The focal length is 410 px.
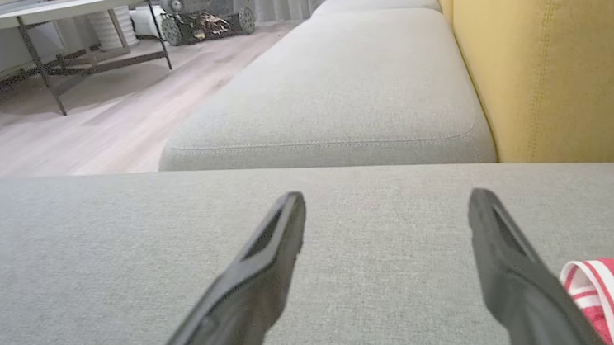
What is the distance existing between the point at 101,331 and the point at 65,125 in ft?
6.528

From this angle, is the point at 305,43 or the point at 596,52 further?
the point at 305,43

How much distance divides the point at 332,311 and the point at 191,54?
3.033 metres

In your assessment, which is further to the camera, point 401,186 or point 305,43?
point 305,43

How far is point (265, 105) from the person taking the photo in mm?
747

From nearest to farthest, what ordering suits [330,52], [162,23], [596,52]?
[596,52], [330,52], [162,23]

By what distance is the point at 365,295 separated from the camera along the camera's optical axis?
0.943 feet

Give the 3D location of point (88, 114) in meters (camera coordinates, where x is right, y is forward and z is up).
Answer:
(-1.023, 2.121, 0.278)

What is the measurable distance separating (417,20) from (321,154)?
2.793 feet

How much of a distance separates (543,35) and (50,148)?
186.5cm

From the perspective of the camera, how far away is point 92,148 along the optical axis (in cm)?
172.2

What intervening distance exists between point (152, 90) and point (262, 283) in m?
2.443

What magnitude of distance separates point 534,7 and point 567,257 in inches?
13.14

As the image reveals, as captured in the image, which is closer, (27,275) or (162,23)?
(27,275)

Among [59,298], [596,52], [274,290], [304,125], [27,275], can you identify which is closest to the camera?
[274,290]

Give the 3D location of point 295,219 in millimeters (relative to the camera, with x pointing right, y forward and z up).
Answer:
(-3, 102, -12)

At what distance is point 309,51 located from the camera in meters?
1.023

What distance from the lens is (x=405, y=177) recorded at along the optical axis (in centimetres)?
43.7

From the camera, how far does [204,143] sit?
2.313 ft

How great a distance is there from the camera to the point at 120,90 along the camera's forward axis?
2433mm

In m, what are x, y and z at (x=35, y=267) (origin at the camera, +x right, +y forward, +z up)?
(-0.237, 0.398, -0.084)

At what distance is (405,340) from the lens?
249 mm

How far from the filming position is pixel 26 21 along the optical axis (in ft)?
6.538
